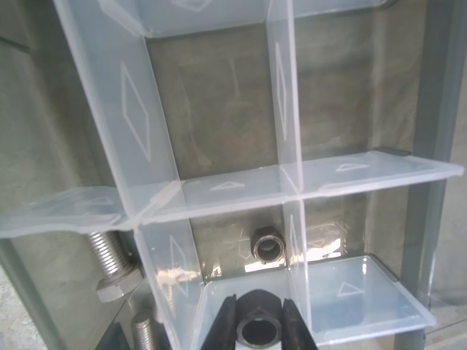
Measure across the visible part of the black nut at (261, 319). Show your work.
Real span ≈ 1.7 cm
Endpoints: (236, 319), (281, 319)
Apparent span = 281 − 236 = 45 px
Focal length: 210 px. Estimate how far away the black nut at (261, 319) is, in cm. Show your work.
Depth = focal length × real span / apparent span = 210 × 1.7 / 45 = 7.9 cm
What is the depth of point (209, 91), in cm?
11.8
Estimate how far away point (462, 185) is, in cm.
14.7
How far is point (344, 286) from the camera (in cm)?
13.2
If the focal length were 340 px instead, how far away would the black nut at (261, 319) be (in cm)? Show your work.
Depth = focal length × real span / apparent span = 340 × 1.7 / 45 = 12.8 cm
